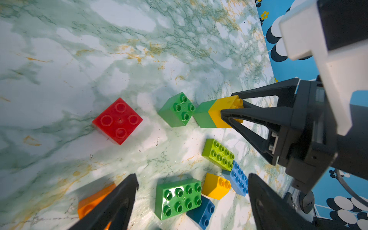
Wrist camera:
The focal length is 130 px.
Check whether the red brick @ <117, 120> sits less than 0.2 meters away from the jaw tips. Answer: yes
